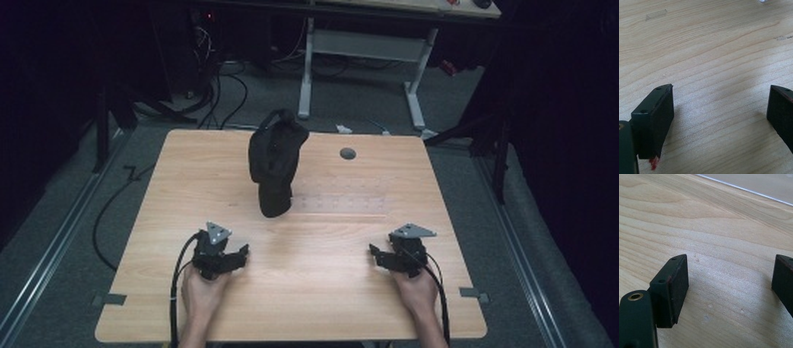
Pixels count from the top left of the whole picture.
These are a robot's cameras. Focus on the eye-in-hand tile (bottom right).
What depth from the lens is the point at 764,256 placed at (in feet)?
0.408

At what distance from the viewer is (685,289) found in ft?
0.320

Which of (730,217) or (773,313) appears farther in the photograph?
(730,217)

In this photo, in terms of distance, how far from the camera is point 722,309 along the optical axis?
0.108 metres

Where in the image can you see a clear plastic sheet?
(768, 186)

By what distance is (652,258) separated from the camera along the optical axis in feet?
0.431

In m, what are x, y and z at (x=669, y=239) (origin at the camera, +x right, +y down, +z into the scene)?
(-0.031, -0.019, 0.139)

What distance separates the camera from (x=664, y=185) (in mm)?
174

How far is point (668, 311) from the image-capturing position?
0.231ft

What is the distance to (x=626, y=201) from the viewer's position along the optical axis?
0.166 m

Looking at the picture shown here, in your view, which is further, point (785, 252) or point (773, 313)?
point (785, 252)

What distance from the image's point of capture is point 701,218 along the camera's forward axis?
148mm

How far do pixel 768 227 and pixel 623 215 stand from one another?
5.38 inches

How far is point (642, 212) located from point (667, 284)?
0.373 feet

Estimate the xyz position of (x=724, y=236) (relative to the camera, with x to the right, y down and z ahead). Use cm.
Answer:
(1.6, -2.2, 13.7)

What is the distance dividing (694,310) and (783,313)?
60 millimetres

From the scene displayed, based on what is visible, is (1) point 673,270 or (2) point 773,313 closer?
(1) point 673,270

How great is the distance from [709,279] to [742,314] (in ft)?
0.114
